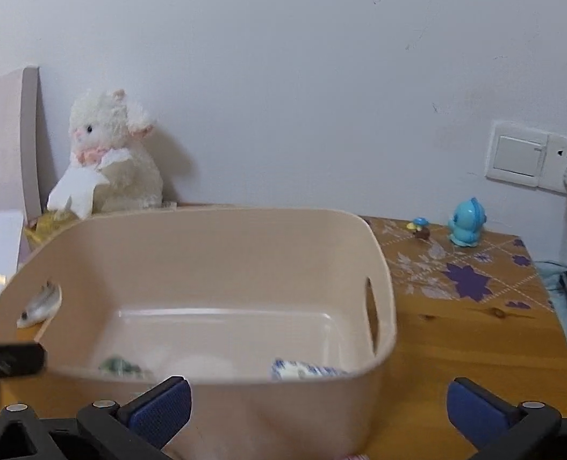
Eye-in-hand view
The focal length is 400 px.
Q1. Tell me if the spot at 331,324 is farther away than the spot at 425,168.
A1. no

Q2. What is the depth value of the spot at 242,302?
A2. 399 millimeters

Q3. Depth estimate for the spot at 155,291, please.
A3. 400 millimeters

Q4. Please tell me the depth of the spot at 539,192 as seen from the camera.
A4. 517 millimeters

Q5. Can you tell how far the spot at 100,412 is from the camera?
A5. 82 millimeters

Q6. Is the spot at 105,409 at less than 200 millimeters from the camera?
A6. yes

